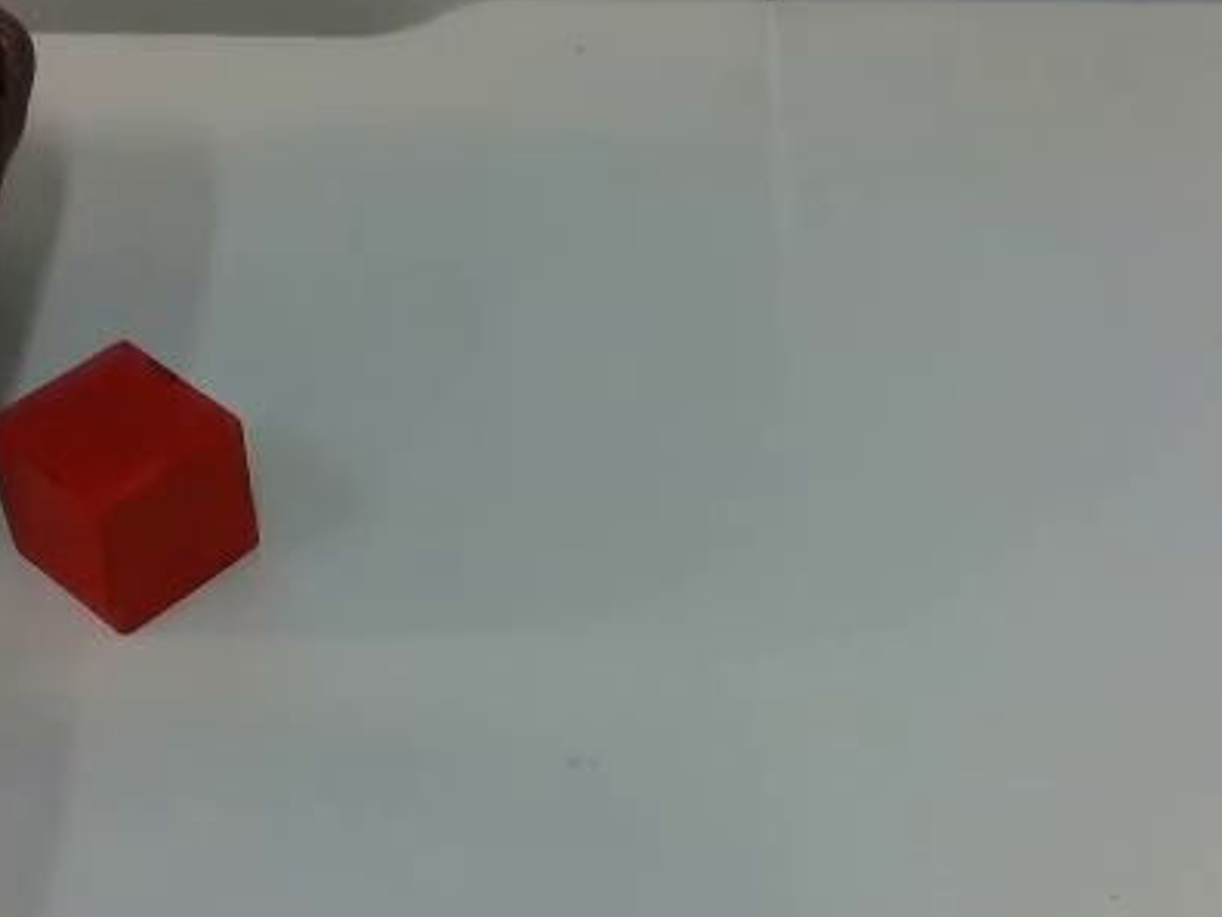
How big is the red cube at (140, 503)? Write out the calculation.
True size ≈ 6.6 cm
Endpoints: (59, 381), (196, 587)
Size in the image = sqrt((196 - 59)^2 + (587 - 381)^2) = 247 px
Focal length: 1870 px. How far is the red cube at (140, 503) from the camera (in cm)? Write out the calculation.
Distance = focal length * true size / size in the image = 1870 * 6.6 / 247 = 50.0 cm
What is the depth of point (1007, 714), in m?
0.50
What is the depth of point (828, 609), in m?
0.52
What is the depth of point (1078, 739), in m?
0.49
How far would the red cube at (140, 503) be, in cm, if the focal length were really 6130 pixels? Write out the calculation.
Distance = focal length * true size / size in the image = 6130 * 6.6 / 247 = 163.8 cm
